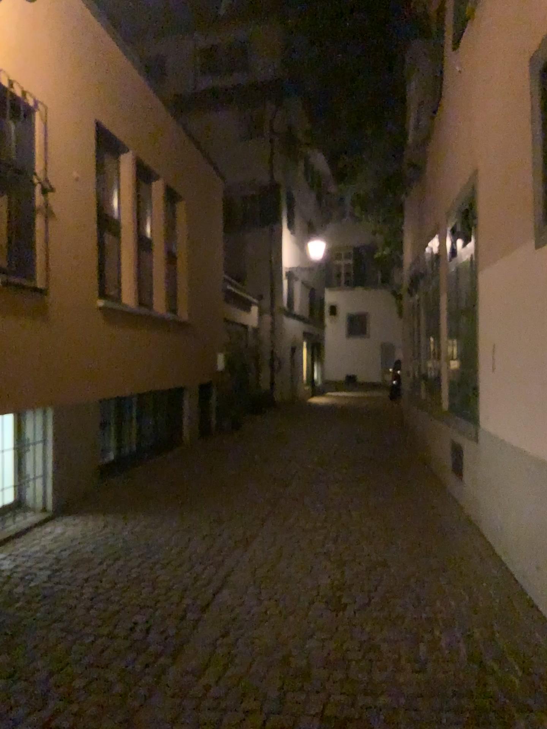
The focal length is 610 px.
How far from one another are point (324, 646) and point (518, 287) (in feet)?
8.49

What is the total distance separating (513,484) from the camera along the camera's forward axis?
4203 millimetres

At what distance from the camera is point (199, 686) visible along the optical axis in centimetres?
284

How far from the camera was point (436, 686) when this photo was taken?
9.08ft

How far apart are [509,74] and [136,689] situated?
4140 millimetres

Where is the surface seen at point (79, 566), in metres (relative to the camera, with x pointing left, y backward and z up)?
(1.34, -4.28, -1.47)

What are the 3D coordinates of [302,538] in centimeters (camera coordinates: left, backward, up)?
(-24, -494, -147)

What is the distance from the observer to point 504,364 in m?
4.39

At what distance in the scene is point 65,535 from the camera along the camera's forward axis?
16.1 ft

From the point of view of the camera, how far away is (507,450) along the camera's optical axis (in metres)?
4.32

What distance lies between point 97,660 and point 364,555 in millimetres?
2106

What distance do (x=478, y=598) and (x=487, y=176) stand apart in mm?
2828

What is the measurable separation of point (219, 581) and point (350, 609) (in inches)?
37.5

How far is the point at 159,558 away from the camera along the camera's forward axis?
4.51 m

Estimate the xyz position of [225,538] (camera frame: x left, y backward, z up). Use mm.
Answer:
(384, -4980, -1477)

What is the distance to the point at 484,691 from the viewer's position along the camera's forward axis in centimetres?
270

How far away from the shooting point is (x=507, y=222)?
4.19 metres
